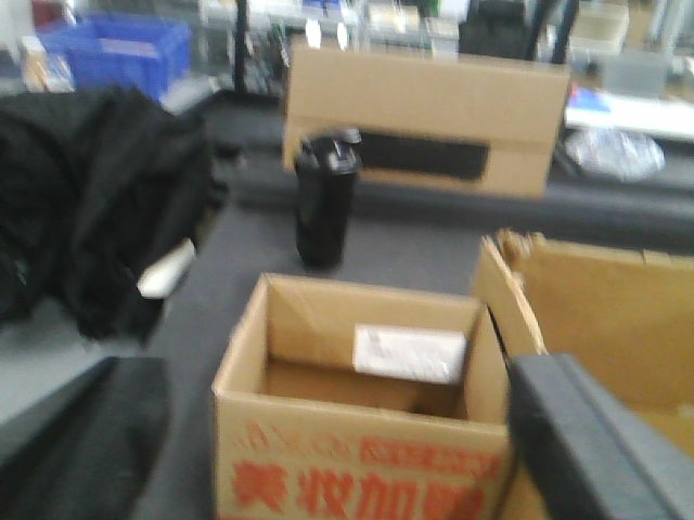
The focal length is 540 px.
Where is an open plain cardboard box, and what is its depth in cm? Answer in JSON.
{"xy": [618, 315], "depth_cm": 51.5}
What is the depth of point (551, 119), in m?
0.904
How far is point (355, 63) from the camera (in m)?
0.856
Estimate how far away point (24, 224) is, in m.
0.968
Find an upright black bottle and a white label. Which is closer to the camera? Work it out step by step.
Upright black bottle: pixel (326, 199), depth ~ 66.7 cm
White label: pixel (410, 351), depth ~ 49.3 cm
Compare the depths: 49.3 < 66.7
Closer to the camera: white label
